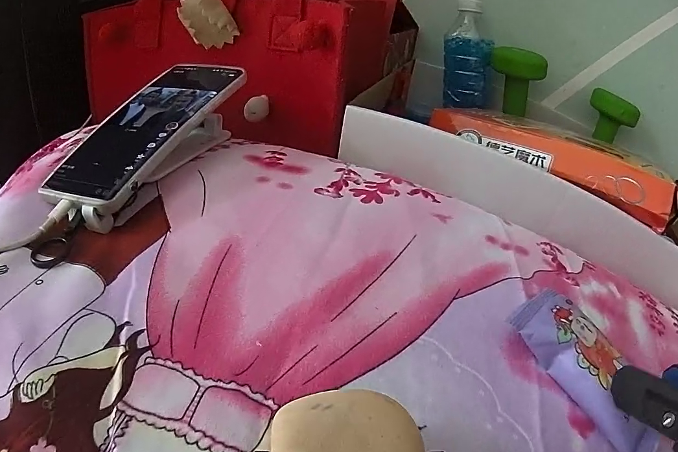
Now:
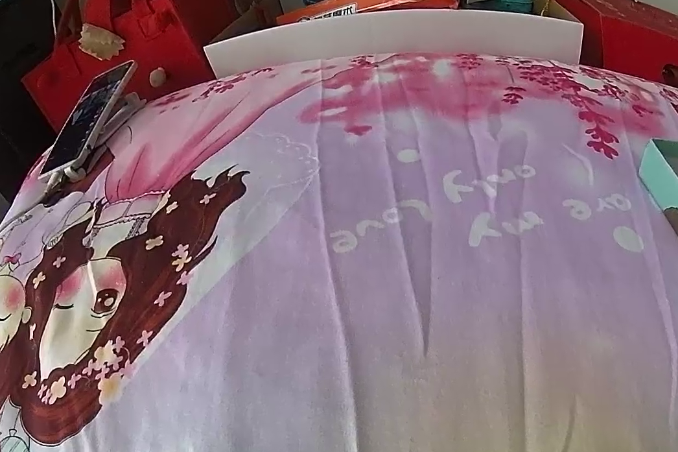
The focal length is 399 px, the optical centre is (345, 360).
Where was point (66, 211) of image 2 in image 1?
[66, 313]
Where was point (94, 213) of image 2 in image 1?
[122, 364]
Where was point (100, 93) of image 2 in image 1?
[180, 94]
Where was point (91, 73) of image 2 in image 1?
[174, 56]
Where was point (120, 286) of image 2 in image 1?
out of view
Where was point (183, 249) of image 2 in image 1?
out of view
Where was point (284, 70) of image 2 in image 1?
[456, 214]
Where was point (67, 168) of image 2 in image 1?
[89, 206]
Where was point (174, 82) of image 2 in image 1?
[275, 128]
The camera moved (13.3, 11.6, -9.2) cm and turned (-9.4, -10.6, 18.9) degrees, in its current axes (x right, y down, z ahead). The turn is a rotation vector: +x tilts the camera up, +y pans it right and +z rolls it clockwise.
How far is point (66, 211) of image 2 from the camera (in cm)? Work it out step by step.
Match in image 1: (66, 313)
Lens distortion: too large to triangulate
Depth by eye ≈ 26.1 cm
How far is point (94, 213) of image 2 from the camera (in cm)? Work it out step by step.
Match in image 1: (122, 364)
Lens distortion: too large to triangulate
Depth by eye ≈ 25.1 cm
